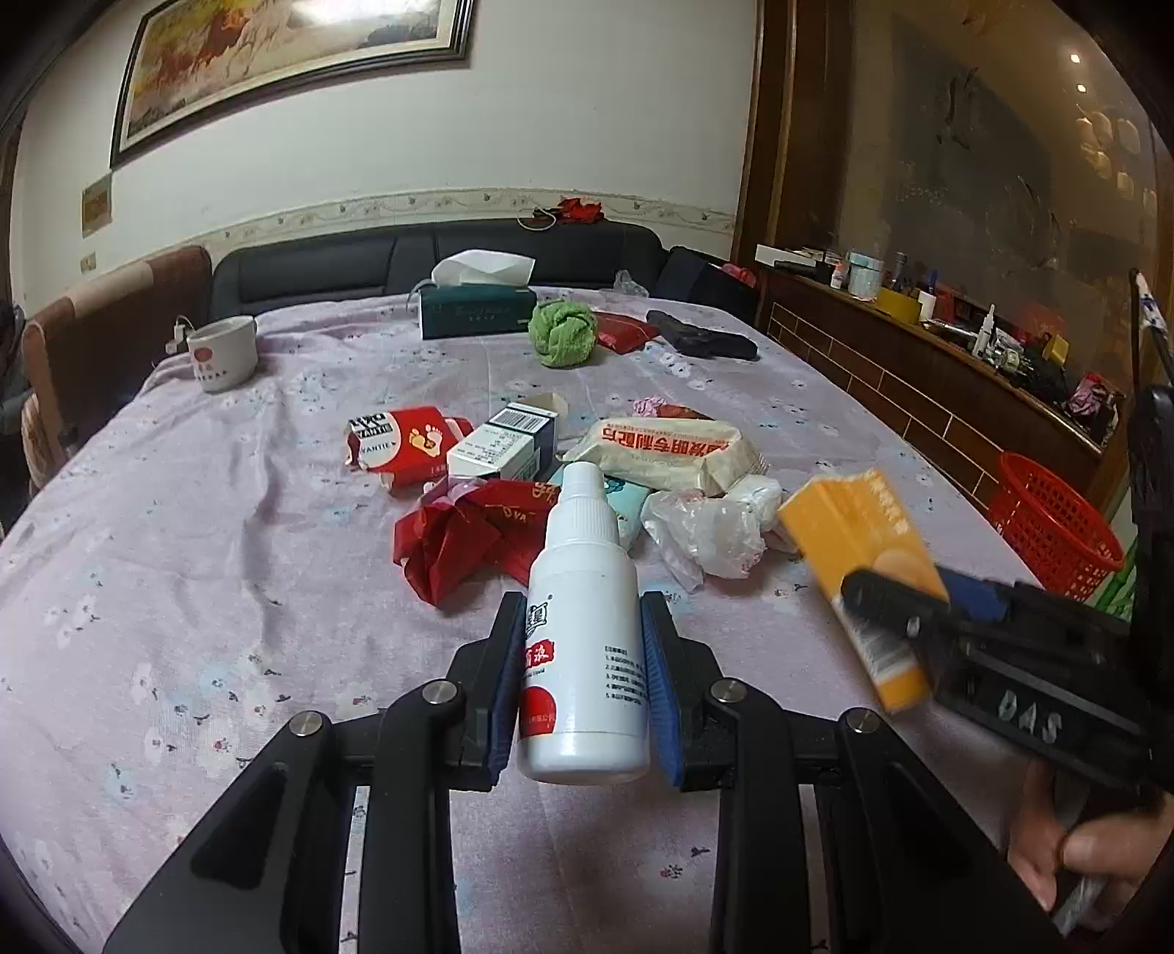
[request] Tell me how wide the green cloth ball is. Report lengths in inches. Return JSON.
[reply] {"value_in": 2.8}
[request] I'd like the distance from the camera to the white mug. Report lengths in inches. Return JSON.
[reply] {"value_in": 13.2}
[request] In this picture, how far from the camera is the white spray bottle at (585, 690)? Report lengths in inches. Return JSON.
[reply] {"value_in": 3.4}
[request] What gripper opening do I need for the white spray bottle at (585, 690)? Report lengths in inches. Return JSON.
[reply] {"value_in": 1.0}
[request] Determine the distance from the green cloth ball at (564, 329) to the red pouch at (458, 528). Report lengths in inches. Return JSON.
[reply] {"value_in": 11.8}
